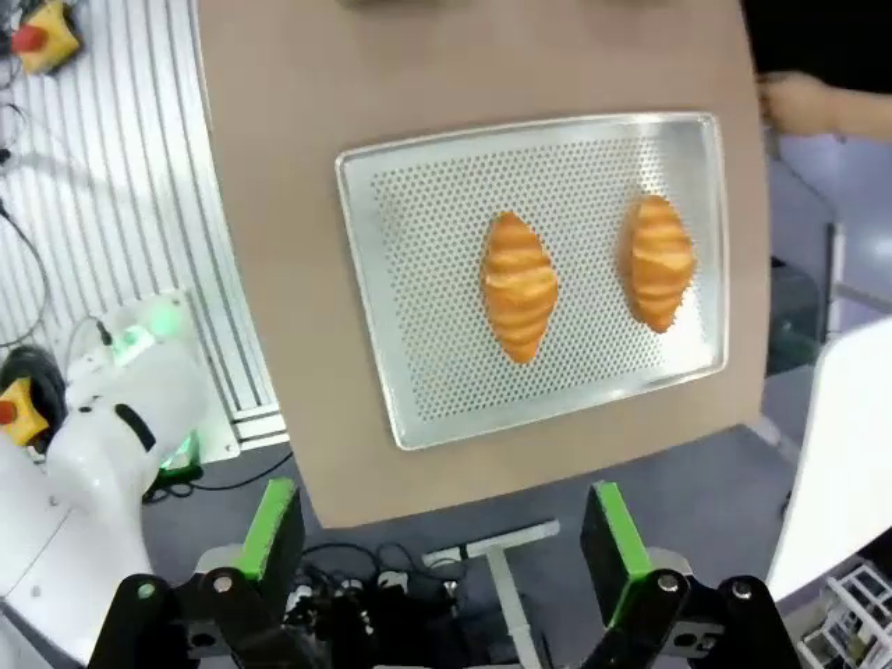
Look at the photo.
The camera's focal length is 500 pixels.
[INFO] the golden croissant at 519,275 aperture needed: 2.8 inches.
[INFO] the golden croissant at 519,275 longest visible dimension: 5.6 inches.
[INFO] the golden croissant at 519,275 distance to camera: 17.7 inches.
